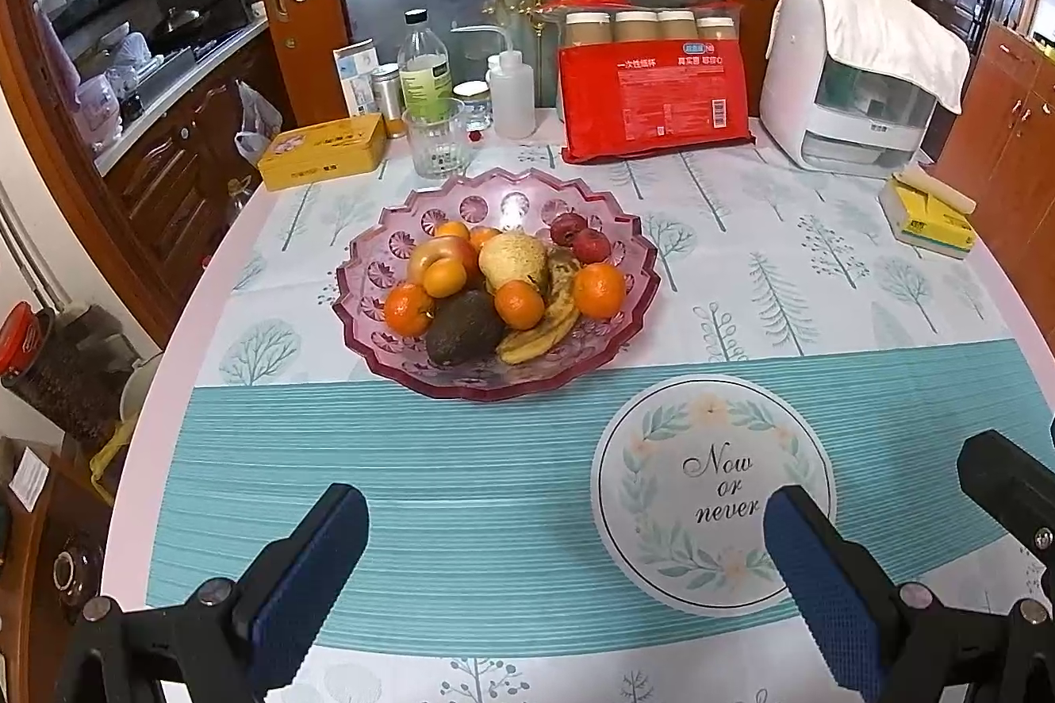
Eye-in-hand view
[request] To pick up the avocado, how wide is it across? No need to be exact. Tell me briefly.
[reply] Approximately 0.06 m.
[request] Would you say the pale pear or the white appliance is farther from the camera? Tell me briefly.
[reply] Probably the white appliance.
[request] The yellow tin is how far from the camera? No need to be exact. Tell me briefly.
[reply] 0.58 m, roughly.
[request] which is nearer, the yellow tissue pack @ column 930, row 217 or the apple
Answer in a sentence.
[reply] The apple is the nearer one.
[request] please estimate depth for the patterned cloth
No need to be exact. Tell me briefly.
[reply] Approximately 0.36 m.
